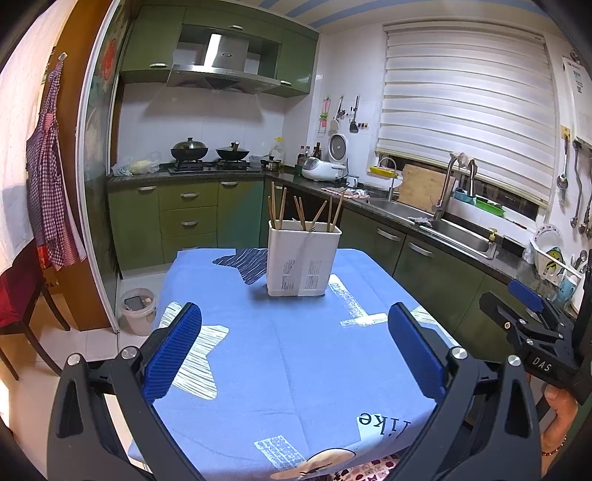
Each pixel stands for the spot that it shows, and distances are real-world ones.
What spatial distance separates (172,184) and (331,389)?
5.289 ft

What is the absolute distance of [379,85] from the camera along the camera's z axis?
1.43 meters

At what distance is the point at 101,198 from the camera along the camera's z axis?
1064 millimetres

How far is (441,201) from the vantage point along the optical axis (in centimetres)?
111.4

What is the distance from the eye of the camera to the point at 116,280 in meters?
1.31

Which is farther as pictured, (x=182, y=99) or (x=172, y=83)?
(x=182, y=99)

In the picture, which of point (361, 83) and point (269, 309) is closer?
point (269, 309)

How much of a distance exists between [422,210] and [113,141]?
2392 millimetres

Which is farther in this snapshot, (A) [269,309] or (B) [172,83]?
(B) [172,83]

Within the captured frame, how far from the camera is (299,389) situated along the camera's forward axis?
11.29 inches

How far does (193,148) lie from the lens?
1558 mm

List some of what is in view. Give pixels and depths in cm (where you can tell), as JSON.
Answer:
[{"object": "small bin", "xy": [137, 309], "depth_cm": 103.7}, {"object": "counter", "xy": [364, 206], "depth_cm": 112.1}, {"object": "white utensil holder", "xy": [303, 259], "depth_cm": 46.4}, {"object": "dish rack", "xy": [551, 259]}]

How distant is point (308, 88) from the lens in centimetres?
188.5

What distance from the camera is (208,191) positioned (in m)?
1.63

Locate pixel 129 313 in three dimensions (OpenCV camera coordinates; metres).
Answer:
(-0.902, 0.391, 0.967)

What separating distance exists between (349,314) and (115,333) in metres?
1.37

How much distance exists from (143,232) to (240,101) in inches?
61.49

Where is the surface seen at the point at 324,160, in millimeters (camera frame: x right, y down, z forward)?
(281, -765, 2013)
